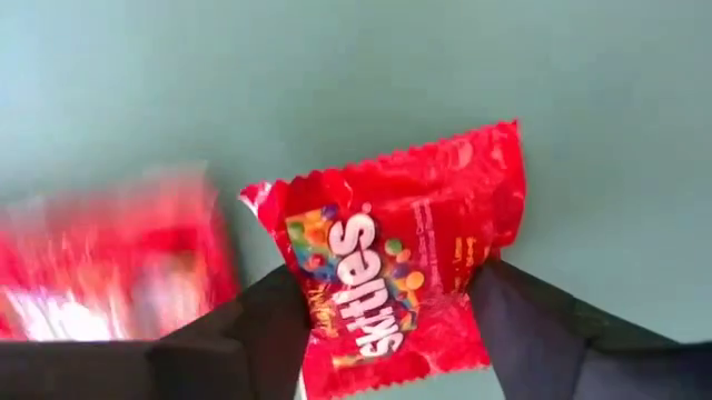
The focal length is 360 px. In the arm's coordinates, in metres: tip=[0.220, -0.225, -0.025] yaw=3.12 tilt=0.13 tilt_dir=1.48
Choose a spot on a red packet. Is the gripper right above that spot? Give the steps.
Red packet: pixel (386, 226)
Going straight down, the gripper lands at: (392, 266)
Gap right in the image: about -0.003 m
Gap up in the image: about 0.023 m
Image right, in the arm's axes = (cos(yaw), sin(yaw)) = (cos(3.12), sin(3.12)) = (-1.000, 0.022)
Image up, in the arm's axes = (-sin(yaw), cos(yaw)) = (-0.022, -1.000)
Move = gap right * image right + gap up * image up = -0.003 * (-1.000, 0.022) + 0.023 * (-0.022, -1.000) = (0.002, -0.023) m
Target = tip + move = (0.220, -0.225) + (0.002, -0.023) = (0.222, -0.248) m
Length of the move = sqrt(0.002^2 + (-0.023)^2) = 0.023 m
Lined up (within 0.02 m)? 0.023 >= 0.02, so no
